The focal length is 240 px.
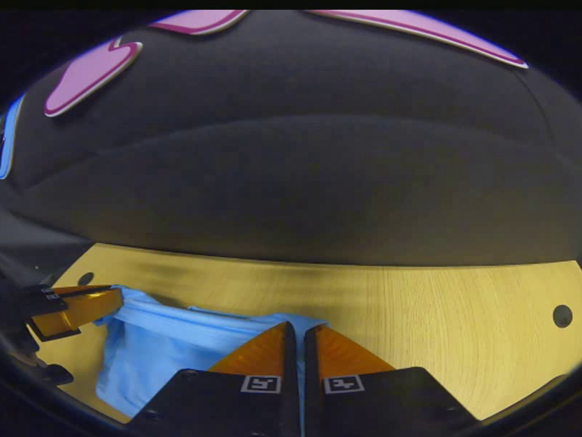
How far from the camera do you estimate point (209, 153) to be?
0.611 feet

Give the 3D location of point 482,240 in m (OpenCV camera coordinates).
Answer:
(0.244, 0.027, 0.218)

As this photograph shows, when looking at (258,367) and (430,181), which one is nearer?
(258,367)

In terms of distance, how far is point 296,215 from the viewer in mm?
237

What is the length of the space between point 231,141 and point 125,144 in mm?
119

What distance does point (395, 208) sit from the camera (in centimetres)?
21.1

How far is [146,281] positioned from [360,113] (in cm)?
41.1

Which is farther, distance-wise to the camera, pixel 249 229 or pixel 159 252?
pixel 159 252

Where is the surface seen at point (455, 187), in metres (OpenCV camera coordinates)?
(0.153, -0.036, 0.175)

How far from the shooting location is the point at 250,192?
22.0cm

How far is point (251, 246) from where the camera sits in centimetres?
29.9

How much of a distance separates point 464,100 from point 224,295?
35.5 cm

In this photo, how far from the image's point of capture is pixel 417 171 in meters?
0.172

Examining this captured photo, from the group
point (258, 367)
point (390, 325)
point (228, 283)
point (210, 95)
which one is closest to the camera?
point (258, 367)

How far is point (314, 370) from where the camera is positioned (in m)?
0.079

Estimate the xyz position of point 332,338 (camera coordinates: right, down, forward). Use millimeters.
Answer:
(23, 76, 112)

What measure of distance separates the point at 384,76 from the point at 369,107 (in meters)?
0.029

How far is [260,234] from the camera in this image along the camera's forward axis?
27.3 centimetres

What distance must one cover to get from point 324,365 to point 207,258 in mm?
324

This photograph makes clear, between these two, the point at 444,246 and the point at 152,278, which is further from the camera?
the point at 152,278

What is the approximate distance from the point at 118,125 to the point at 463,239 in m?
0.402

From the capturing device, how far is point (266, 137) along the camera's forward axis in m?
0.170

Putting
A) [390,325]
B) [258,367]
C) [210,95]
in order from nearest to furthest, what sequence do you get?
[258,367] → [210,95] → [390,325]
